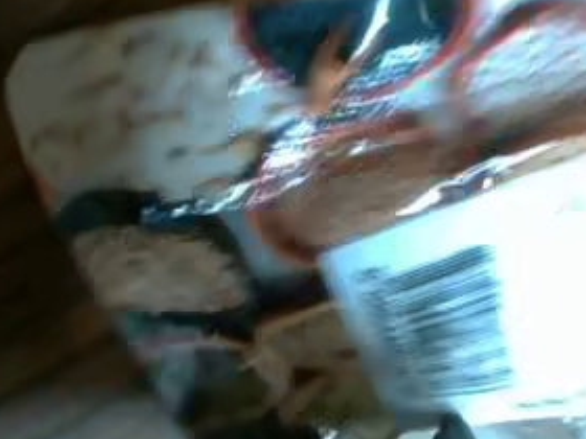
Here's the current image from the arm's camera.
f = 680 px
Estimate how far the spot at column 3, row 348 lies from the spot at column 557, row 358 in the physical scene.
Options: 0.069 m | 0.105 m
0.069 m
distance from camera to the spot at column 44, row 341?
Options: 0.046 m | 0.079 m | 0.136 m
0.079 m
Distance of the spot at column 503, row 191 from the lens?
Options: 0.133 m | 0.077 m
0.077 m
